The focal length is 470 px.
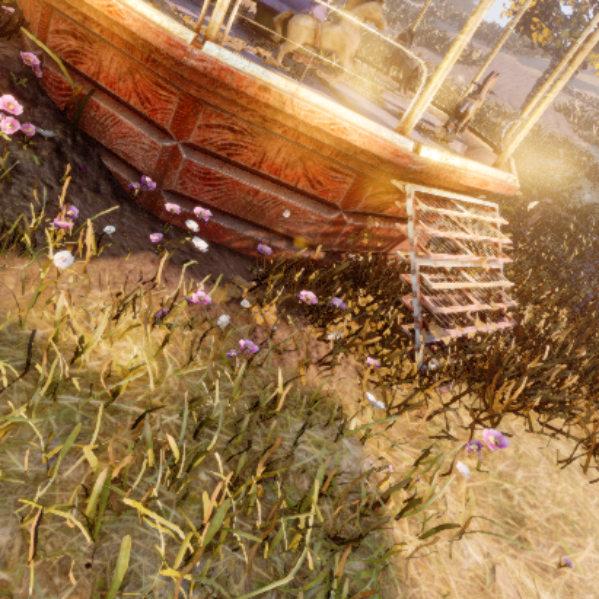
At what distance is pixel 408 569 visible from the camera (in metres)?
2.72

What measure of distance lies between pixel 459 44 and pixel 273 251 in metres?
2.59

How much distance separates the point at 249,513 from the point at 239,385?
0.99m

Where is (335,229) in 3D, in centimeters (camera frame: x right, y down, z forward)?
(38, -78, 505)

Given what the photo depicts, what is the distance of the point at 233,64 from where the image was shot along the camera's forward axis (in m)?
3.52

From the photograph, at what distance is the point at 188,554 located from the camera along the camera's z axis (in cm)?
210

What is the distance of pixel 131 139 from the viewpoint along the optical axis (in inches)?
173

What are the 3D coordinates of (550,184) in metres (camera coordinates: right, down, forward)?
(6.80, -3.22, 13.11)

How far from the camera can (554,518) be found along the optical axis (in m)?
3.62

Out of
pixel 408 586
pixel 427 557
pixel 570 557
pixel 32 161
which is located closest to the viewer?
pixel 408 586

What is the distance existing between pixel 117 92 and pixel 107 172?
80cm

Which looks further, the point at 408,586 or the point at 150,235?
the point at 150,235

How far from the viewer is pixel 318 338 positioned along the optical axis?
4.32 metres

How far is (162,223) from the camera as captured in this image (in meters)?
4.67

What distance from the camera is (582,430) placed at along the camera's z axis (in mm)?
4954

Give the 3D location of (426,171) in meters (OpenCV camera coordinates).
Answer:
(1.15, -1.20, 4.31)

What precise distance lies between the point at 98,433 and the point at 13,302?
1160mm

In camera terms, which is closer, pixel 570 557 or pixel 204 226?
pixel 570 557

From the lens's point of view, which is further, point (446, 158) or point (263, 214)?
point (263, 214)

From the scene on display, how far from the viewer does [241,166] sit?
4481 mm

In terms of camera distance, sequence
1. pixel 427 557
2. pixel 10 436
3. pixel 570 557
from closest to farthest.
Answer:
pixel 10 436 < pixel 427 557 < pixel 570 557

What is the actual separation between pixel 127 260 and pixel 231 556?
2.59m

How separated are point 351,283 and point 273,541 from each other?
325 cm
